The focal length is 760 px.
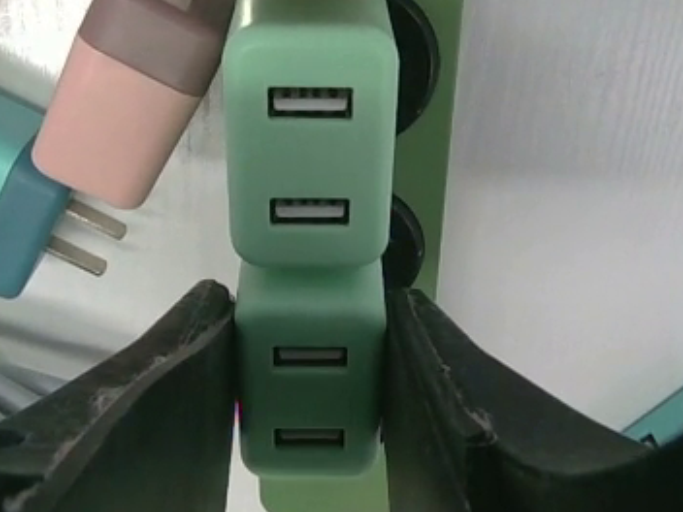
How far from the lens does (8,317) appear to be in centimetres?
22.0

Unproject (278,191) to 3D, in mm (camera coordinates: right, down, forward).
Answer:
(-10, -10, 117)

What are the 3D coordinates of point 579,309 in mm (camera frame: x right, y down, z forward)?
(69, 15, 225)

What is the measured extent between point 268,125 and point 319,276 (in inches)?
1.16

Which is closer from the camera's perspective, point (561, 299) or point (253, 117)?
point (253, 117)

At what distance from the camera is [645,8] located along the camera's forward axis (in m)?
0.180

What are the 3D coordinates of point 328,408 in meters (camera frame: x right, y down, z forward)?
(-0.002, 0.026, 0.133)

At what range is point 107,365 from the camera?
0.325 ft

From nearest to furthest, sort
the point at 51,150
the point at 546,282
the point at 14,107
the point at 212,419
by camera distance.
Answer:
the point at 212,419 < the point at 51,150 < the point at 14,107 < the point at 546,282

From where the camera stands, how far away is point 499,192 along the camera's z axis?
8.04 inches

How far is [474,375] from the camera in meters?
0.096

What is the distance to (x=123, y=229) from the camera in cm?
19.3

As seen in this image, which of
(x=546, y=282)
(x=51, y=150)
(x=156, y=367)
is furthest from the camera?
(x=546, y=282)

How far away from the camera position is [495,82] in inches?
7.41

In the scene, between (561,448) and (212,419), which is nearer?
(561,448)

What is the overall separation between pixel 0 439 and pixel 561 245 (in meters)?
0.170

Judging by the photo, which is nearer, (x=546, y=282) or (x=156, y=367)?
(x=156, y=367)

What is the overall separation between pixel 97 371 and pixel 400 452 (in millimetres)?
53

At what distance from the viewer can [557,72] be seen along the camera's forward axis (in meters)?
0.187

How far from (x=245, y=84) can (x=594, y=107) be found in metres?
0.115

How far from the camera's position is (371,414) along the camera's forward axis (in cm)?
13.5

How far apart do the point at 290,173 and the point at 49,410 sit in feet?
0.164

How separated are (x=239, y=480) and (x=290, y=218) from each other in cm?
16.1
